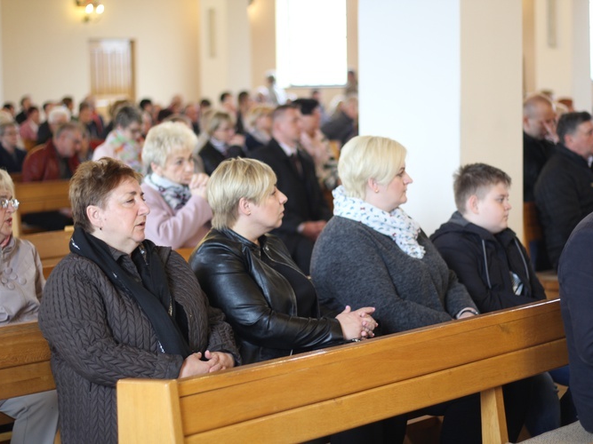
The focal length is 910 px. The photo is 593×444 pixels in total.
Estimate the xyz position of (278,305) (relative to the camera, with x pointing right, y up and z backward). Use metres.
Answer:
(-0.06, -0.28, -3.11)

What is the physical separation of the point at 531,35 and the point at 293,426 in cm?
1234

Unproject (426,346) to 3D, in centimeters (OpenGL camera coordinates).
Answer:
(39, -37, -271)

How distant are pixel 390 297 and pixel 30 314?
1.37 m

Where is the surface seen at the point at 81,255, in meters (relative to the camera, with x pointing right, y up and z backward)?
(-0.65, -0.10, -2.77)

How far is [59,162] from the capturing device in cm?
784

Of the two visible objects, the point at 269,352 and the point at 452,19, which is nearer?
the point at 269,352

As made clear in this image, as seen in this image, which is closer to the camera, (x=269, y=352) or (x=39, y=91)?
(x=269, y=352)

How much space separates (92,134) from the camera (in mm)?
13528

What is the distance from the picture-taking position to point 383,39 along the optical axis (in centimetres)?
453

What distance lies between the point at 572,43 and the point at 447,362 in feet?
32.5

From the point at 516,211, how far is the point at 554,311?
154 centimetres

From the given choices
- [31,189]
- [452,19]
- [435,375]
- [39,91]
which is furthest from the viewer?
[39,91]

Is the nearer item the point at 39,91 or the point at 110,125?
the point at 110,125

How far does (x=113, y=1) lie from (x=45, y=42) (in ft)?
5.06

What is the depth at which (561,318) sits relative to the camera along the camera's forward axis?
319cm

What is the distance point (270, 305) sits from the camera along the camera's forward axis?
3.10m

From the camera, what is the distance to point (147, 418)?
2144 millimetres

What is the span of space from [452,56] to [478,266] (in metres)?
1.07

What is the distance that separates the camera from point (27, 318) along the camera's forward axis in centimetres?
347

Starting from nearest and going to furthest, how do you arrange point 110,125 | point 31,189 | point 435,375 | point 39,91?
point 435,375 < point 31,189 < point 110,125 < point 39,91

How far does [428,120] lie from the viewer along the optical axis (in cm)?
438

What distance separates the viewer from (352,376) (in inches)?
99.0
